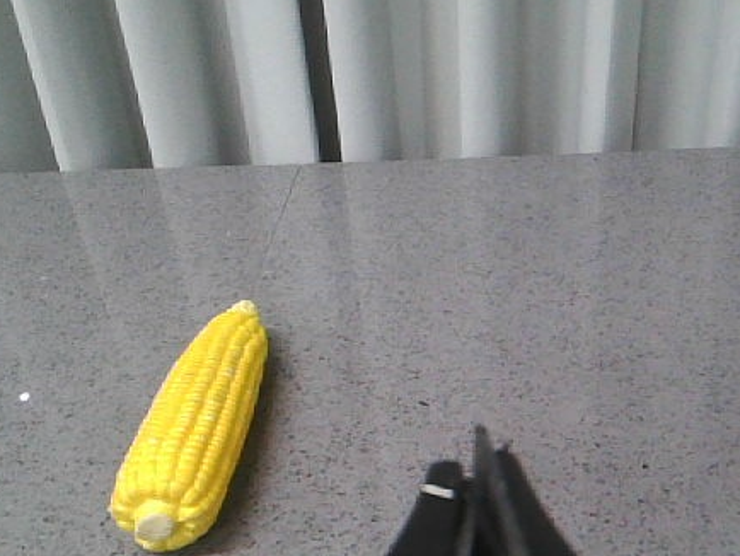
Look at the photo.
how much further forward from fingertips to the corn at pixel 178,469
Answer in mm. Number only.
216
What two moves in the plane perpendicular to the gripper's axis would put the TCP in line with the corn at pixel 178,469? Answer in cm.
left: 12.8, down: 12.9
